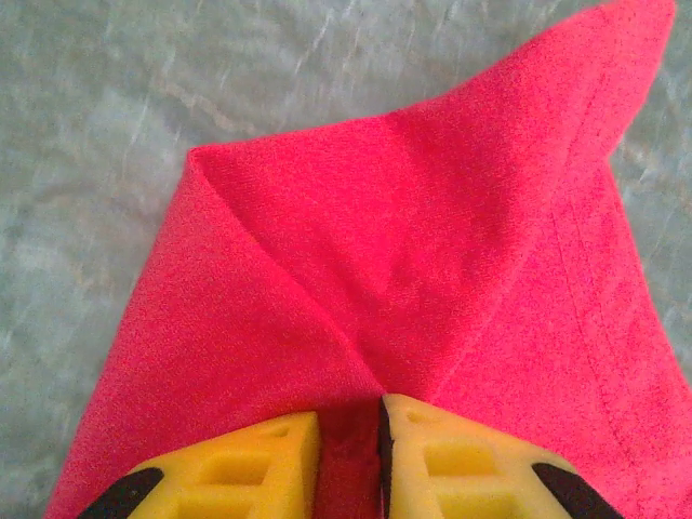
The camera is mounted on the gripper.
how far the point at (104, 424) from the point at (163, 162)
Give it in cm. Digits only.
5.2
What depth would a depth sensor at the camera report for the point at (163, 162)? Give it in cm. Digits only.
8.6
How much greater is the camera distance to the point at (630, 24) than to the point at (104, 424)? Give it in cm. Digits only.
2.9
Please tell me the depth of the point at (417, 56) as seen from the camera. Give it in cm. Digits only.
9.8
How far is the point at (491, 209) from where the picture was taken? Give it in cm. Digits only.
9.6
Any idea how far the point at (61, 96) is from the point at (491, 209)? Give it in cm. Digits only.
9.1
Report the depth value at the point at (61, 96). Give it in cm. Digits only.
8.1
